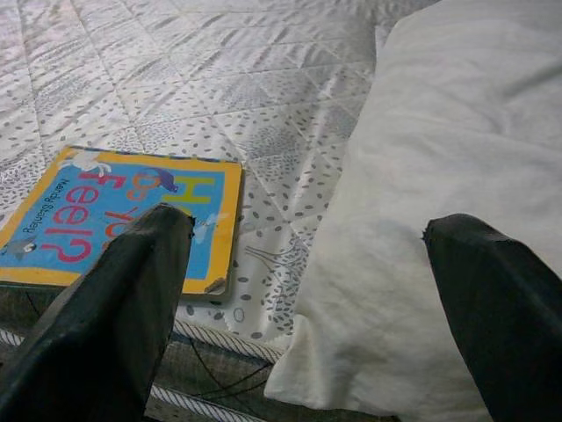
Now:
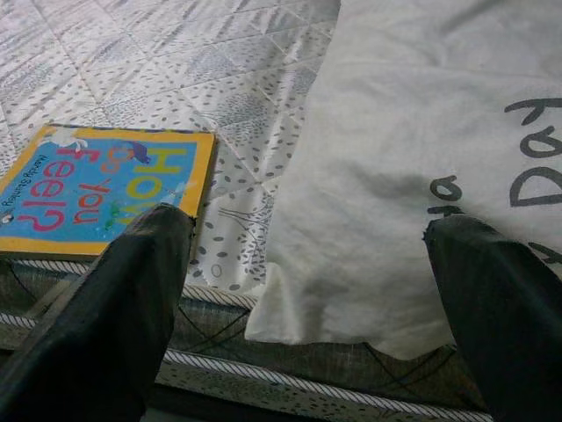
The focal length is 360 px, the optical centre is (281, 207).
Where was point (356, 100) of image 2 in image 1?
[409, 158]
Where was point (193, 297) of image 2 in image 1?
[213, 342]
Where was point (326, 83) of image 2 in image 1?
[373, 133]
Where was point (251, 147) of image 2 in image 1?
[281, 183]
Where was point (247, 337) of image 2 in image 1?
[266, 394]
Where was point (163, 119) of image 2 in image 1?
[195, 145]
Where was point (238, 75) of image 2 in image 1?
[272, 107]
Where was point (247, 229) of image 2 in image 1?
[272, 272]
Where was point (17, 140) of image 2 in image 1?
[47, 151]
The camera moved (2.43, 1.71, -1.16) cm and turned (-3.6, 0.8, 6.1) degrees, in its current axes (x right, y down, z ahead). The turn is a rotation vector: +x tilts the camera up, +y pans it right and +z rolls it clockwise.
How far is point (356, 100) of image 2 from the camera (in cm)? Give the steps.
Match in image 1: (409, 158)
Lens distortion: small
With the camera's turn undone = (409, 158) rotated by (3.6, -0.8, -6.1) degrees = (398, 122)
Disparity in x = 398 - 356 = 42 px
Pixels from centre = 398 - 281 = 117 px
Depth = (focal length * move right - pixels from centre * move ahead) / disparity = (360 * 2.43 - 117 * (-1.16)) / 42 = (874.8 - (-135.72)) / 42 = 1010.52 / 42 = 24.1 cm
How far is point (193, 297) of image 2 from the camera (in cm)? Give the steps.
Match in image 1: (213, 342)
Lens distortion: small
With the camera's turn undone = (213, 342) rotated by (3.6, -0.8, -6.1) degrees = (223, 324)
Disparity in x = 223 - 193 = 30 px
Pixels from centre = 223 - 281 = -58 px
Depth = (focal length * move right - pixels from centre * move ahead) / disparity = (360 * 2.43 - (-58) * (-1.16)) / 30 = (874.8 - 67.28) / 30 = 807.52 / 30 = 26.9 cm
